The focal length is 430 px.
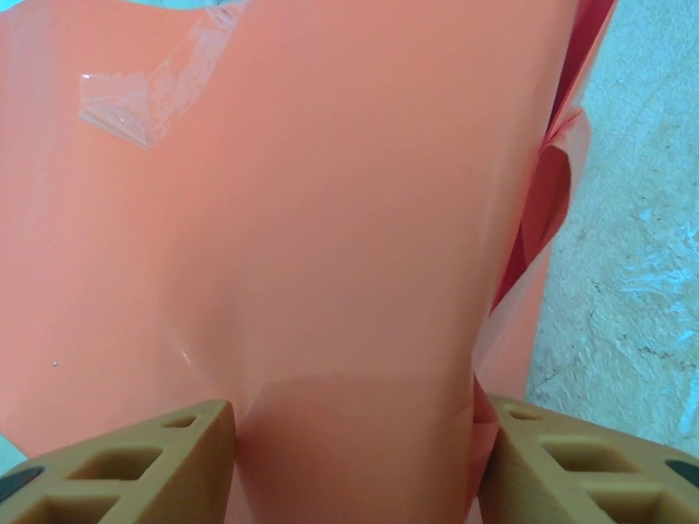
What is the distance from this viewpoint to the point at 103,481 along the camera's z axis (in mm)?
61

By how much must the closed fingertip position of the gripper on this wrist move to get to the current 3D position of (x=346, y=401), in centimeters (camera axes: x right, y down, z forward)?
(0.0, -0.8, -1.6)

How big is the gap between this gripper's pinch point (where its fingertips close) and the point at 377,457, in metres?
0.020

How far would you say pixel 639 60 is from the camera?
128mm

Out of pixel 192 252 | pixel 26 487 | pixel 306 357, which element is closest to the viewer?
pixel 26 487

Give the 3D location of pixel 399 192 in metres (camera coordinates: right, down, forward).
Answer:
(0.010, -0.012, 0.080)

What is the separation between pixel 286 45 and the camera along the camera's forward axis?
0.098m

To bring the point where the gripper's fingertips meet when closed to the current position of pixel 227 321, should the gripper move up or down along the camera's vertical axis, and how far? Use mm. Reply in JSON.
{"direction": "up", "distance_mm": 20}

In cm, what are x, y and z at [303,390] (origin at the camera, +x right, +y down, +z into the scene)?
(-0.8, 2.5, 8.2)

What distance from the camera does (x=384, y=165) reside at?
0.268ft

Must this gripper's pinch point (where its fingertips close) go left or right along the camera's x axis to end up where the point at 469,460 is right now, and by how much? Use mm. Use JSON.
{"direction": "right", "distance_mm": 20}

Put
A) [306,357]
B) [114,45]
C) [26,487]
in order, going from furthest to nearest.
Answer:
[114,45] > [306,357] > [26,487]

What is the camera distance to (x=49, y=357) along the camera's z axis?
0.130 metres

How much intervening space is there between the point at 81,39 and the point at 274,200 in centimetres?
9.7

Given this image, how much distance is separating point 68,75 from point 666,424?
0.663 feet

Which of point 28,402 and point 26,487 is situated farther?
point 28,402

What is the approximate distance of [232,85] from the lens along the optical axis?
0.106 metres

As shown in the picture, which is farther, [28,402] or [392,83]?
[28,402]

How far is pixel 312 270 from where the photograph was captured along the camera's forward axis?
0.086m

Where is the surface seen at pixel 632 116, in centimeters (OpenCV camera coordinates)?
(8.6, -4.3, 12.6)

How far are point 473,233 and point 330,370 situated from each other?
36 millimetres

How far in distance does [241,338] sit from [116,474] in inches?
1.31

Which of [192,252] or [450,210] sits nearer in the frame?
[450,210]

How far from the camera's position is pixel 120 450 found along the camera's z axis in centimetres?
7.2

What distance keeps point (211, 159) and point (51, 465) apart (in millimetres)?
71

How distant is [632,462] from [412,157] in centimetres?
6.0

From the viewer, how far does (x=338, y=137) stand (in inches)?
3.44
